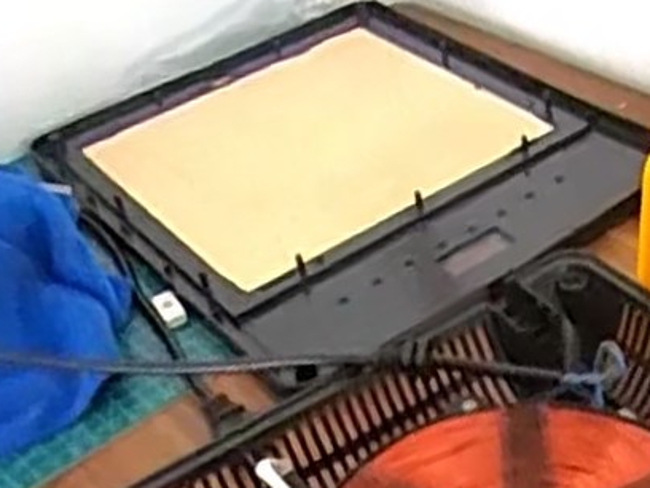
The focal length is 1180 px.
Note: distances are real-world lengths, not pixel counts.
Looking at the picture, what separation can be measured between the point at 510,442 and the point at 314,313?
0.202 meters

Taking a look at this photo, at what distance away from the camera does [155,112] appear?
85.4cm

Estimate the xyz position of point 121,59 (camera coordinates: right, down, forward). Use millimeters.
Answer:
(-135, -124, 824)

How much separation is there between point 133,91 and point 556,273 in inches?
16.26

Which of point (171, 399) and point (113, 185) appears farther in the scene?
point (113, 185)

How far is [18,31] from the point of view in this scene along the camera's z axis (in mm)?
739

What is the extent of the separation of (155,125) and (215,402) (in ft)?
0.986

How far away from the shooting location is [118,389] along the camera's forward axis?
589mm

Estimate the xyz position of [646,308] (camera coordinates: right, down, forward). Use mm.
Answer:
(139, 28, 501)

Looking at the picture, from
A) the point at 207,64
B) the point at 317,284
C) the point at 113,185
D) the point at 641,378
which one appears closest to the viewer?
the point at 641,378

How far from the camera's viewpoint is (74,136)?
835 mm

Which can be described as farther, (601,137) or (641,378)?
(601,137)

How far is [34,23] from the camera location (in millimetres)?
741

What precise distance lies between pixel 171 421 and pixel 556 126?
29.9 centimetres

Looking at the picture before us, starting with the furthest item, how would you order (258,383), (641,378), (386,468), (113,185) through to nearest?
(113,185), (258,383), (641,378), (386,468)

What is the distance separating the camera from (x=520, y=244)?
63.2 centimetres

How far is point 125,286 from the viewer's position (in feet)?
2.178

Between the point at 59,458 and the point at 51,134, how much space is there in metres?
0.325

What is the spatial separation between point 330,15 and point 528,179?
0.910ft

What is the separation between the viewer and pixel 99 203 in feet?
2.442

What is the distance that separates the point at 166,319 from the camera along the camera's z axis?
651 mm

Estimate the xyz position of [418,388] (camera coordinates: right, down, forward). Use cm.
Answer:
(4.0, 6.2, 50.5)
